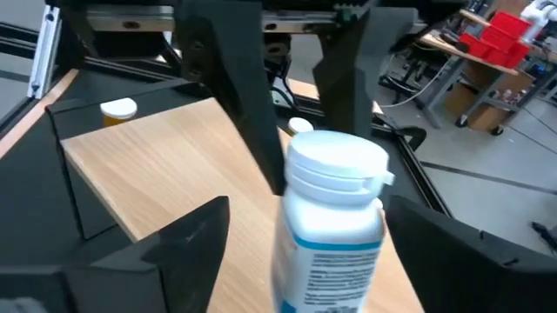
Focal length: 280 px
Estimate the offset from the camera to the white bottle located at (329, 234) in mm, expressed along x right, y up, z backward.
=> (17, -25, -94)
